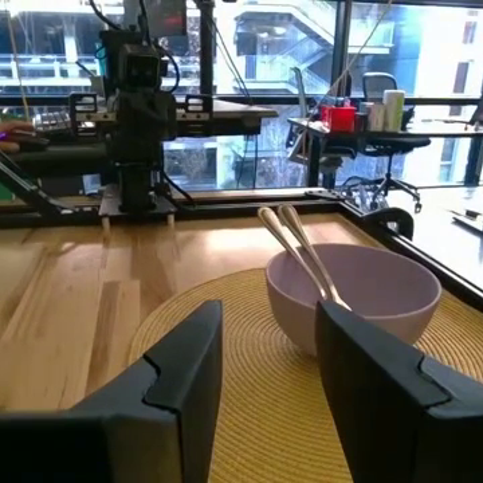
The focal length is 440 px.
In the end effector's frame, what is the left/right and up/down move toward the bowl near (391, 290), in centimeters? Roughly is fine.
Right by 14 cm, then down by 13 cm
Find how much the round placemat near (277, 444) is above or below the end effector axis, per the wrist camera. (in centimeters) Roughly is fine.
Down by 17 cm
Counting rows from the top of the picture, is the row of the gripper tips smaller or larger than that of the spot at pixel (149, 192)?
Larger
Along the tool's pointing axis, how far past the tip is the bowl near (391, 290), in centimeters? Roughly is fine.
Around 28 cm
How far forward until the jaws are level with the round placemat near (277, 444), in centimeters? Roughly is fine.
Around 13 cm
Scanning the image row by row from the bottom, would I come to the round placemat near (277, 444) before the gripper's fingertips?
Yes
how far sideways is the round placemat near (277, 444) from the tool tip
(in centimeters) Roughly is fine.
Right by 2 cm
